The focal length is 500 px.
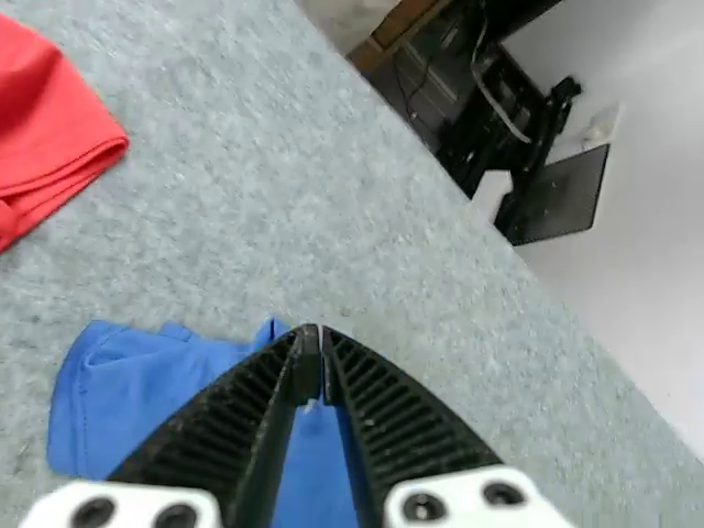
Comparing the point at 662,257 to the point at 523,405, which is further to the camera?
the point at 662,257

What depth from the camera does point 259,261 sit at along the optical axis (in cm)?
33.9

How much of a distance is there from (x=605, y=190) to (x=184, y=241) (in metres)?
0.890

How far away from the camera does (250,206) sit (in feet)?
1.131

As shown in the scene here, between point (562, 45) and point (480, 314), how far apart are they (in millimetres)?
1010

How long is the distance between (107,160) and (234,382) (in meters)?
0.248

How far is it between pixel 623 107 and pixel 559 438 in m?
0.827

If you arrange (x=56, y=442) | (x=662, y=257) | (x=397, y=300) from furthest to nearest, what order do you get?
1. (x=662, y=257)
2. (x=397, y=300)
3. (x=56, y=442)

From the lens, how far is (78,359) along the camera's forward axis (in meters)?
0.272

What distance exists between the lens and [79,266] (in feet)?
0.936

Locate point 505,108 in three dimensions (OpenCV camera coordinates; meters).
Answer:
(0.409, -0.370, 1.237)

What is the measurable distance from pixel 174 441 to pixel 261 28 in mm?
365

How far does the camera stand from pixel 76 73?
0.997 feet

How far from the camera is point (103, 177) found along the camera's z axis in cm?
30.3

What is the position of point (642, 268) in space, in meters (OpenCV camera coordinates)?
(0.500, 0.017, 0.827)

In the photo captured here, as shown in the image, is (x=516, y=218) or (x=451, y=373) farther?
(x=516, y=218)

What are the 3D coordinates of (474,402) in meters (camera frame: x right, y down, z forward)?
(0.106, 0.113, 0.394)

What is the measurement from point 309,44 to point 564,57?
0.989 m

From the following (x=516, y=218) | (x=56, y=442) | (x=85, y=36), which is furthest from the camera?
(x=516, y=218)

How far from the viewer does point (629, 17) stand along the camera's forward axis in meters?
1.047

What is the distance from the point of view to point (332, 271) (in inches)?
14.38

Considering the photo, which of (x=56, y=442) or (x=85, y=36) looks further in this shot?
(x=85, y=36)

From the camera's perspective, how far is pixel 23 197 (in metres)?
0.273
